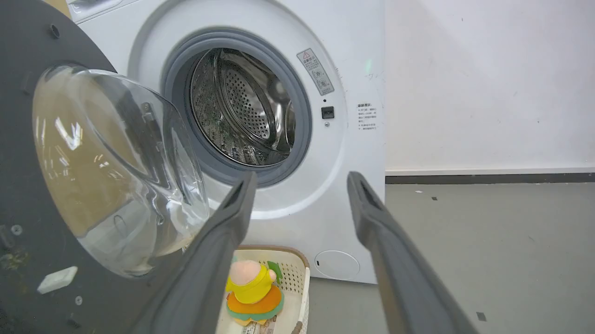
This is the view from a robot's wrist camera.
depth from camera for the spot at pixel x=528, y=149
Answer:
~0.793 m.
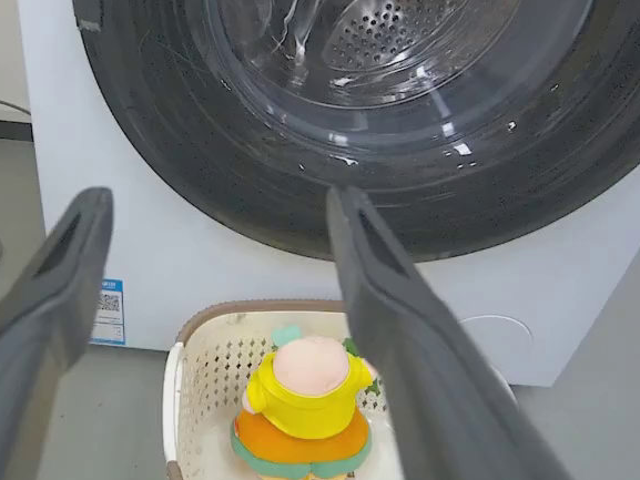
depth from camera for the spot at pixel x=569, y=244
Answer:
~0.591 m.
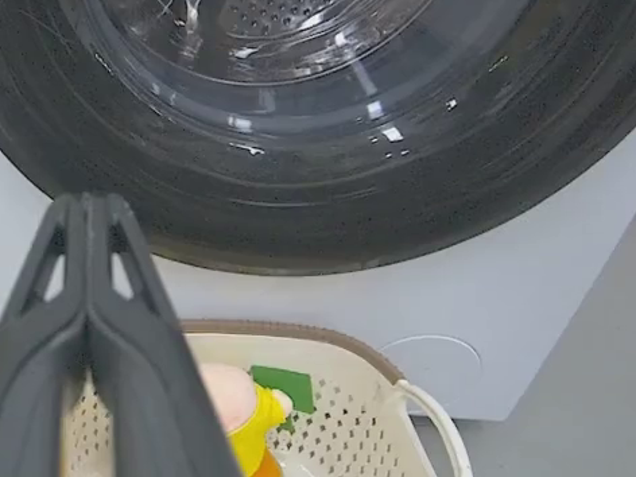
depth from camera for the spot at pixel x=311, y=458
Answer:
~0.665 m.
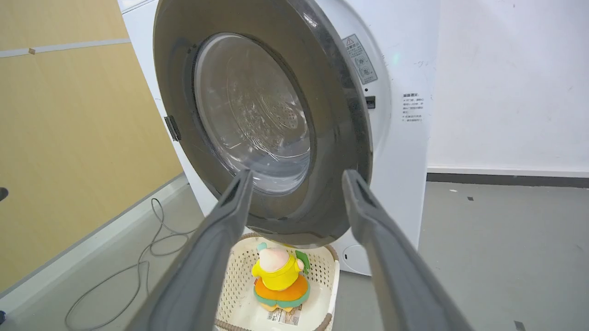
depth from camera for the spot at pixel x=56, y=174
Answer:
~0.799 m.
